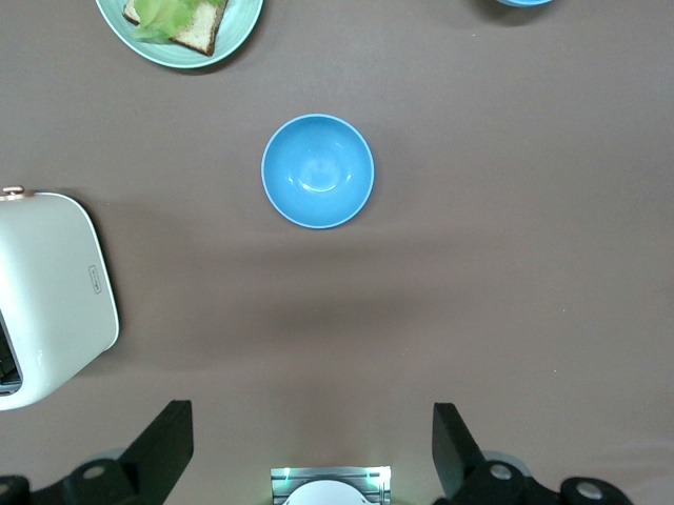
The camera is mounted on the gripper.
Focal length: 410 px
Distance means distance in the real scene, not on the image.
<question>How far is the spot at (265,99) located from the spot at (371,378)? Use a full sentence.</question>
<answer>The distance of the spot at (265,99) from the spot at (371,378) is about 0.423 m.</answer>
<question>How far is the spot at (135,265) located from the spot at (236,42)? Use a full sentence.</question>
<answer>The distance of the spot at (135,265) from the spot at (236,42) is about 0.328 m.</answer>
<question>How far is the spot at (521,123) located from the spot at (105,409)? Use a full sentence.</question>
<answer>The distance of the spot at (521,123) from the spot at (105,409) is about 0.740 m.</answer>
